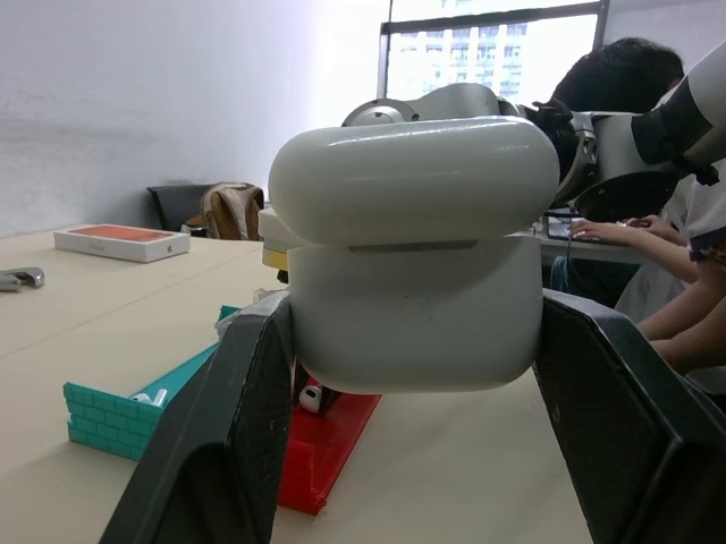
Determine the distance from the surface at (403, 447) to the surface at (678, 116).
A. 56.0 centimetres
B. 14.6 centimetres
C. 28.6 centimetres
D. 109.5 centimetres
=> C. 28.6 centimetres
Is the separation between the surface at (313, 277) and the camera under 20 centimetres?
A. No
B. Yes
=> B. Yes
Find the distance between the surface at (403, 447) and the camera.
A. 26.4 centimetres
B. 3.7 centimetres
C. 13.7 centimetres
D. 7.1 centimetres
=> A. 26.4 centimetres
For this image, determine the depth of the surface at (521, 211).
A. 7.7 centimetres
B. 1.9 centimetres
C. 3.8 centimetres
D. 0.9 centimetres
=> A. 7.7 centimetres
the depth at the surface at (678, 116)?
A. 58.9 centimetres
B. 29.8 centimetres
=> B. 29.8 centimetres
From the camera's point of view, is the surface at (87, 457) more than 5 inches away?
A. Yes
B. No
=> A. Yes
